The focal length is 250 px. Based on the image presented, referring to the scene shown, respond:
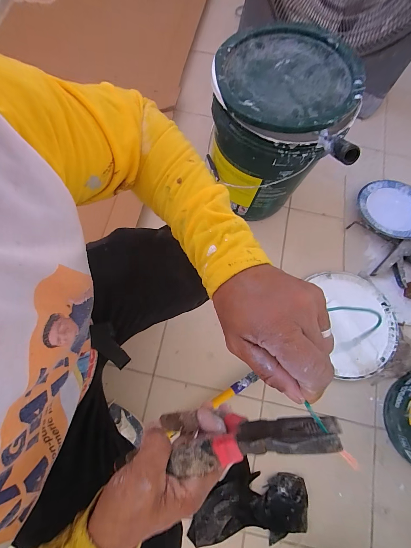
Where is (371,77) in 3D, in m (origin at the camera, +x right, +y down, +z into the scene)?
(0.580, -0.690, 1.059)

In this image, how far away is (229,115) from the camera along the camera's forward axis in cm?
56.8

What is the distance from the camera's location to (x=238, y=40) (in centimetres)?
63.7

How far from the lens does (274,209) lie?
2.744 ft

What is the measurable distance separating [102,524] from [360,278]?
2.919ft

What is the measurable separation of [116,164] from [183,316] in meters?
0.566

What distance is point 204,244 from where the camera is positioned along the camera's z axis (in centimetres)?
24.0

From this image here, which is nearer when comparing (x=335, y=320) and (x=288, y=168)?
(x=288, y=168)

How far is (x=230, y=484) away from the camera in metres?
0.590

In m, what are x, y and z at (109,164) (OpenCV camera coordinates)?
(-0.094, -0.101, 0.245)

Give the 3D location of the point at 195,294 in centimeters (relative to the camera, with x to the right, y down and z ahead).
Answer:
(-2.2, 3.9, 43.0)

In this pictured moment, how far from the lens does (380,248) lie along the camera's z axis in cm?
88.1

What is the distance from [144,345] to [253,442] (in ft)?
1.920

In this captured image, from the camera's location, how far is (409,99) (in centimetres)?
122.8

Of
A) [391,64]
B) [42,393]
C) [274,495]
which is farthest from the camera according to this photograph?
[391,64]

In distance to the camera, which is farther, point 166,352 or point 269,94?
point 166,352

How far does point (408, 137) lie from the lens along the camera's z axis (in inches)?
45.82

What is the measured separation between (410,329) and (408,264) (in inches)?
8.32

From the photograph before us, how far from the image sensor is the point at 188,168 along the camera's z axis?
0.275m

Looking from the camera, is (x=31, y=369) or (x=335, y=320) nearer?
(x=31, y=369)

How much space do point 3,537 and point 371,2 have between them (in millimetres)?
1524

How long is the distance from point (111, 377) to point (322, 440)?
62.9cm

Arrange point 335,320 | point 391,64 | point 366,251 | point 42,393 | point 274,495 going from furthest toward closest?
point 391,64 > point 366,251 > point 335,320 > point 274,495 > point 42,393
